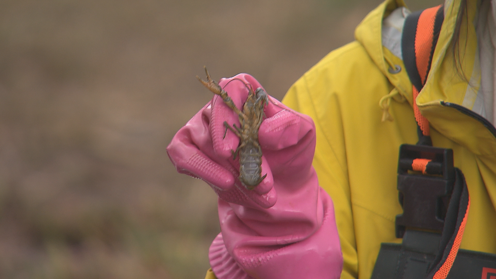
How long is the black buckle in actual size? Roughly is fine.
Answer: About 8 centimeters.
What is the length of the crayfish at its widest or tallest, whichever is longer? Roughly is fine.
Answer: About 10 centimeters.
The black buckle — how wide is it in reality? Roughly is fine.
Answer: About 5 centimeters.
